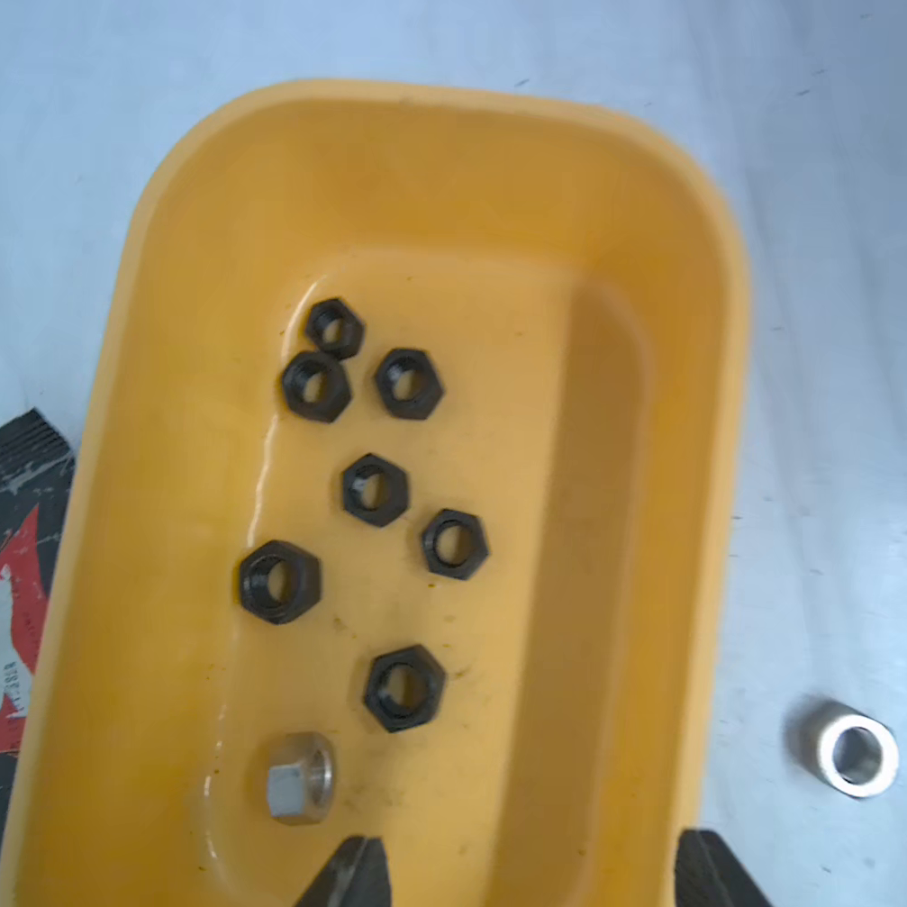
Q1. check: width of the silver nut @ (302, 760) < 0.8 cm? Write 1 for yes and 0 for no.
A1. 0

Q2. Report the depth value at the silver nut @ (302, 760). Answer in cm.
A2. 18.8 cm

